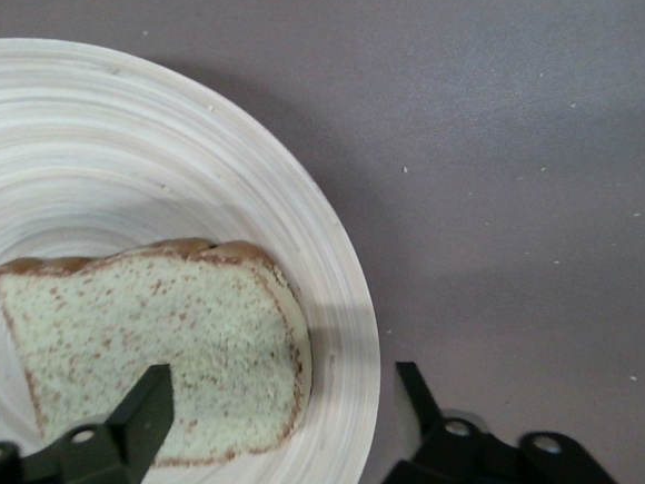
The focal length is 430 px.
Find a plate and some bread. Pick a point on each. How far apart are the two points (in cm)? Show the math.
Plate: pixel (92, 152), depth ≈ 19.1 cm
Bread: pixel (191, 305), depth ≈ 19.4 cm
Offset in the image plane ≈ 8.1 cm
Depth offset = 19.4 − 19.1 = 0.3 cm
Distance = √(offset in the image plane² + depth offset²) = √(8.1² + 0.3²) = 8.1 cm
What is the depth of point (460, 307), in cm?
22.9
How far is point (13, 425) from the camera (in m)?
0.226
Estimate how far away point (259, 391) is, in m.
0.200
